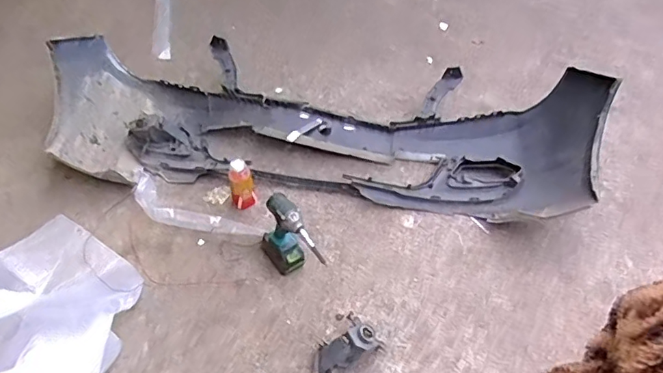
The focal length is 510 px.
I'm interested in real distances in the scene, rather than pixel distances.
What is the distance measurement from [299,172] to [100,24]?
1.282m

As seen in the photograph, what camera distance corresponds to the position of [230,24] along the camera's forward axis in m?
2.255

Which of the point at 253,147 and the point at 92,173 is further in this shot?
the point at 253,147

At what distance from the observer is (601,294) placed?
1514 millimetres

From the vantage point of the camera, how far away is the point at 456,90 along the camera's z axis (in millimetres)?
1982

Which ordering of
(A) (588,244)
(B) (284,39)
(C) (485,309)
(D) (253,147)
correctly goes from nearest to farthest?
(C) (485,309)
(A) (588,244)
(D) (253,147)
(B) (284,39)

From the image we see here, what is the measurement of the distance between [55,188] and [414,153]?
124.8 centimetres

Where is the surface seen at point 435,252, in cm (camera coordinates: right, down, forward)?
(33.2, 21.2, 163.7)

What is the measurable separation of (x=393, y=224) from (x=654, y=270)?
771 millimetres

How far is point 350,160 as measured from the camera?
1833 millimetres

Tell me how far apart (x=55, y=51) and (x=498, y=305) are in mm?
1686

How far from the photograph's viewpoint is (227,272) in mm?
1556

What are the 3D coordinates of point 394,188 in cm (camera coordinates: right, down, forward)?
(21.5, 0.6, 173.8)

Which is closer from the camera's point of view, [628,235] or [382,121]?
[628,235]

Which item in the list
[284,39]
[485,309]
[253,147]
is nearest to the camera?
[485,309]

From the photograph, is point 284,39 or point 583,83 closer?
point 583,83

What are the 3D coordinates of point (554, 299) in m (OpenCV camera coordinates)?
(0.688, 0.349, 1.573)

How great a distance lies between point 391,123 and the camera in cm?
193.7

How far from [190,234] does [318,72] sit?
925 mm

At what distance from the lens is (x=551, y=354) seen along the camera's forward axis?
4.739 ft

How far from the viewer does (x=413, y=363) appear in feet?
4.643

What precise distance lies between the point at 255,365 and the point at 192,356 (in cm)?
17.3

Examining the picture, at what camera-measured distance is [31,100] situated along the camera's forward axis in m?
2.123
